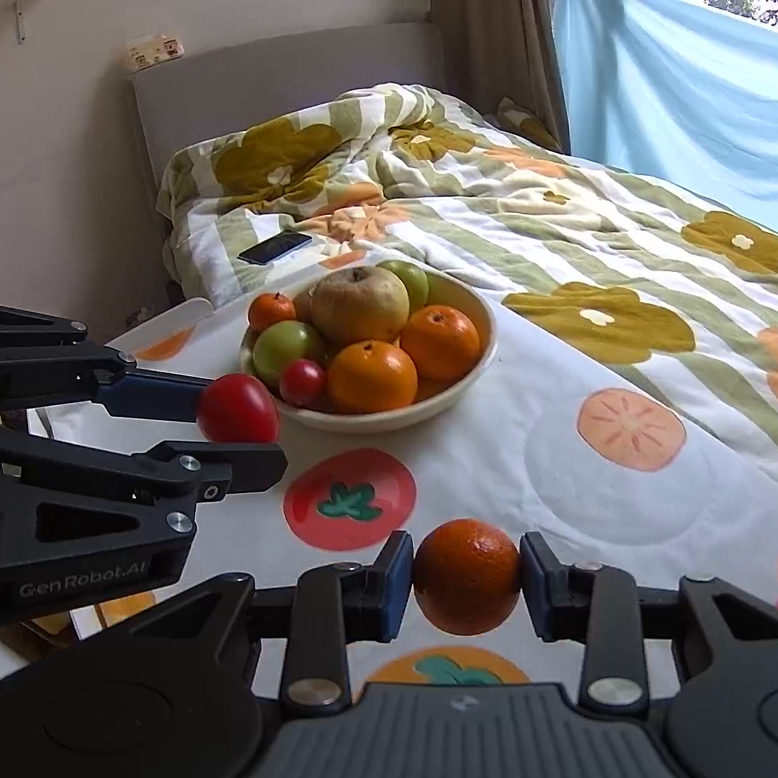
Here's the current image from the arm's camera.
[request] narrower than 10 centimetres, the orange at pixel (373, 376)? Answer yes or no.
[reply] Yes.
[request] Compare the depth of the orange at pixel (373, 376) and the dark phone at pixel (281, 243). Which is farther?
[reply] dark phone
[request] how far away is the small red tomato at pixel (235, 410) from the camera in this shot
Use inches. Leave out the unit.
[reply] 6.6
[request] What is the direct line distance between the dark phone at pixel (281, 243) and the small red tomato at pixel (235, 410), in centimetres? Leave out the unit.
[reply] 91.0
